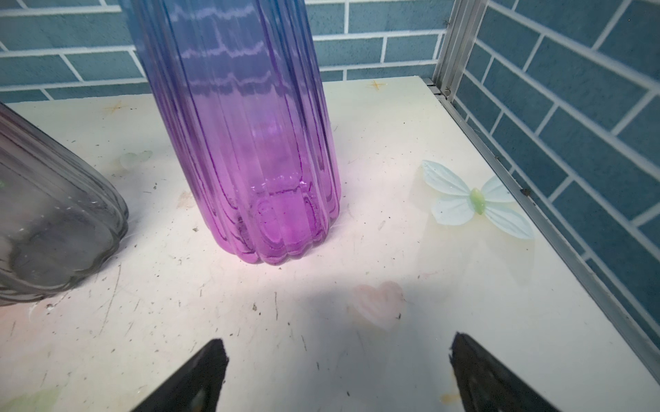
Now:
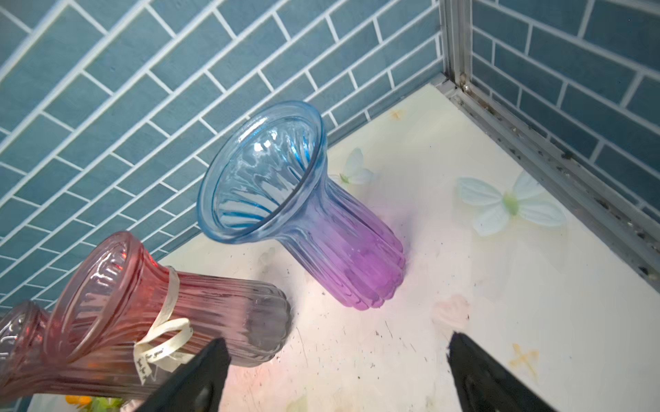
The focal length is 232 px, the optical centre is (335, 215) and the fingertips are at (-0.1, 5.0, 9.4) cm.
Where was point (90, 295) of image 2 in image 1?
out of view
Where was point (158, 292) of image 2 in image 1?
out of view
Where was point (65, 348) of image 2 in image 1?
out of view
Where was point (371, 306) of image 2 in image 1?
[266, 260]
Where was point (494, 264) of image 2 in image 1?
[447, 258]
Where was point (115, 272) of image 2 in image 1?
out of view
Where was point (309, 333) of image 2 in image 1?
[136, 280]
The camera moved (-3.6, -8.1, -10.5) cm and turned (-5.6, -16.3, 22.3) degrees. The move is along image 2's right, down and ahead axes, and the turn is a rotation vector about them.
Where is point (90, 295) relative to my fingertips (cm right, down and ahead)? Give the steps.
Match in image 1: out of view, so can't triangulate
Depth: about 20.2 cm
Right of the camera: about -21.5 cm
Down from the camera: about 6.4 cm
Offset = (right, down, depth) - fingertips = (-21.5, 6.4, 20.2) - (-0.1, 5.0, 9.4) = (-21.4, 1.4, 10.8) cm
Between the fingers? no
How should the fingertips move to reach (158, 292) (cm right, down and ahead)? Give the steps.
Match in image 1: out of view, so can't triangulate
Depth: about 19.9 cm
Right of the camera: about -15.2 cm
Down from the camera: about 6.1 cm
Offset = (right, down, depth) - fingertips = (-15.2, 6.1, 19.9) - (-0.1, 5.0, 9.4) = (-15.1, 1.1, 10.5) cm
Between the fingers? no
